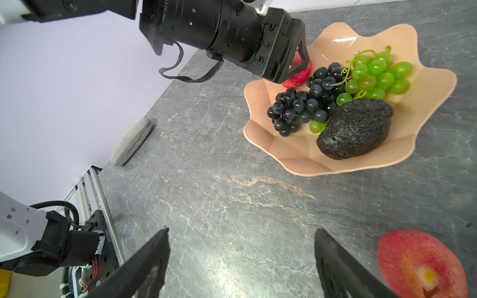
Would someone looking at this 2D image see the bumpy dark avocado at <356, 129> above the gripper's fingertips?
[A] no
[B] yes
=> B
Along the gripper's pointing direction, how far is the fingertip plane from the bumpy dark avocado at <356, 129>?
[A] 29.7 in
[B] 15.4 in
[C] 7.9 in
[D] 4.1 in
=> D
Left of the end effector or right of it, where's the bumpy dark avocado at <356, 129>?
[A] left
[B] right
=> B
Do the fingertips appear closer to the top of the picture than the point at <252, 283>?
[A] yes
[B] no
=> A
